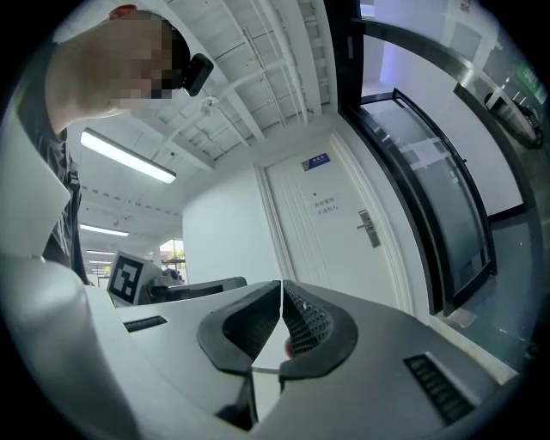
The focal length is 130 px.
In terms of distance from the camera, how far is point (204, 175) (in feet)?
5.914

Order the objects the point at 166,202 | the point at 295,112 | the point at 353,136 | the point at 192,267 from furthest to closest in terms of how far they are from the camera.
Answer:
the point at 166,202
the point at 192,267
the point at 295,112
the point at 353,136

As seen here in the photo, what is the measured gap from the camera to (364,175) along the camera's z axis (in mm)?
991

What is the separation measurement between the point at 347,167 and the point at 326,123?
0.647 m

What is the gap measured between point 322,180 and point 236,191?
3.168 feet

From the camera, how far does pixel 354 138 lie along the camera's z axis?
1.108 meters

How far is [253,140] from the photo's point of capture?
159.1 centimetres

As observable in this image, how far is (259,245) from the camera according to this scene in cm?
123.7

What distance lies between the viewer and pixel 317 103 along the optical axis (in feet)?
3.864

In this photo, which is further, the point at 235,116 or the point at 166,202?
the point at 166,202

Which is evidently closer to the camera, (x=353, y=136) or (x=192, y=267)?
(x=353, y=136)

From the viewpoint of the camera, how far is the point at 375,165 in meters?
0.990

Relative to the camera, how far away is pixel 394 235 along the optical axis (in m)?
0.821

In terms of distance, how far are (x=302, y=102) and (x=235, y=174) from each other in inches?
44.84

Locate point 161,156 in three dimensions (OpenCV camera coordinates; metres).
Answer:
(-1.627, -0.881, 1.380)

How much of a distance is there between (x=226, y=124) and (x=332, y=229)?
5.062 ft

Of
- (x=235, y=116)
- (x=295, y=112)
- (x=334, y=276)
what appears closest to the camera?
(x=334, y=276)

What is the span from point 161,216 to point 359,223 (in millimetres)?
4071

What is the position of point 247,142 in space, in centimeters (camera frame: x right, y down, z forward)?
(-38.9, -103.3, 158.0)

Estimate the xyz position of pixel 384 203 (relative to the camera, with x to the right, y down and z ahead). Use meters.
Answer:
(0.911, -0.133, 0.912)

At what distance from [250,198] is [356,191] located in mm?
1057

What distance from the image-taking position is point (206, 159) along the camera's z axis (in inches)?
64.83
